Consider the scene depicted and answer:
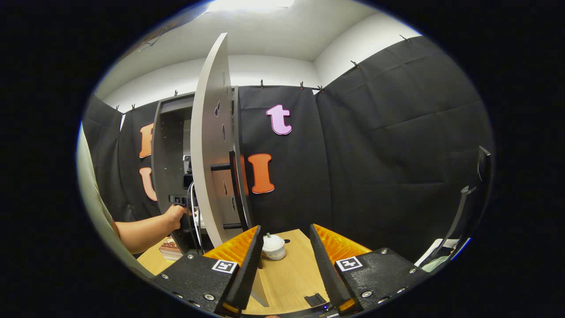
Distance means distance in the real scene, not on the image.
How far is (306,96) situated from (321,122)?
0.225 metres

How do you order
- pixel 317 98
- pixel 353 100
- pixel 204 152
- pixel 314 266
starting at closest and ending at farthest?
pixel 204 152 → pixel 314 266 → pixel 353 100 → pixel 317 98

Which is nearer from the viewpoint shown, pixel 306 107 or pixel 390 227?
pixel 390 227

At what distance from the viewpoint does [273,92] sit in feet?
2.629

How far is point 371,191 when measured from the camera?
59.1 cm

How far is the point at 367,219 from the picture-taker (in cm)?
59.1

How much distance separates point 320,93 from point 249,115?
1.776 feet

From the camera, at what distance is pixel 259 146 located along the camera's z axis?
0.747 metres

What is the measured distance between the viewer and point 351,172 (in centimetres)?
71.1

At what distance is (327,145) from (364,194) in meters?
0.413

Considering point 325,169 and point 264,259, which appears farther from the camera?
point 325,169

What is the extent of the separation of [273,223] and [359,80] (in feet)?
3.486

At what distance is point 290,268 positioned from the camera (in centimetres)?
41.8

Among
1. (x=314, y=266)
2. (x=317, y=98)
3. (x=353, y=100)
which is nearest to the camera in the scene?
(x=314, y=266)

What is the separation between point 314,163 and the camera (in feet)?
2.693

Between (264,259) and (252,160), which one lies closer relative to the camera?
(264,259)

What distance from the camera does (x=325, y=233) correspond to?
0.392 feet

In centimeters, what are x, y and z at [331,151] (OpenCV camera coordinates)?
(29.7, -7.8, 83.6)

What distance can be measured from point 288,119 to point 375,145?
0.515m

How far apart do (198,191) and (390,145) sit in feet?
2.253

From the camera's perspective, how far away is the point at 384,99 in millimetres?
479

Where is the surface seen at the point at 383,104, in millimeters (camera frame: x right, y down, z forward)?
(472, -311, 492)

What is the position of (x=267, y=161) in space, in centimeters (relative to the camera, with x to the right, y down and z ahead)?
(-8.8, -0.3, 74.8)
